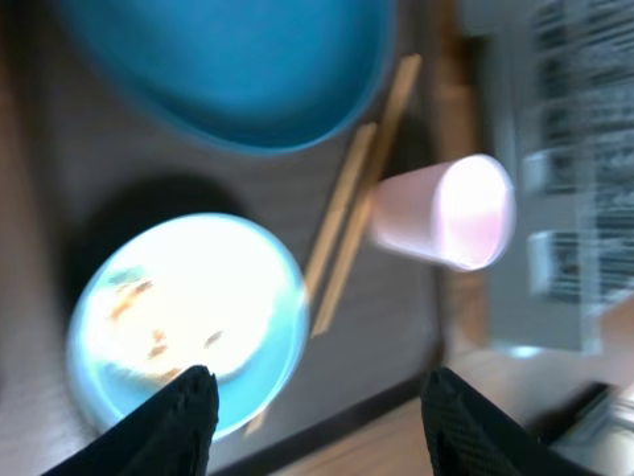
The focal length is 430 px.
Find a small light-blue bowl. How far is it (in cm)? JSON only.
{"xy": [256, 72], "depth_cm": 28.1}
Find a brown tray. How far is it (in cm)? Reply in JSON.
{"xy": [124, 173], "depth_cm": 24.2}
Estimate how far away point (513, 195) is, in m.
0.39
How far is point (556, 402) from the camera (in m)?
0.54
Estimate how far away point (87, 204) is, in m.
0.23
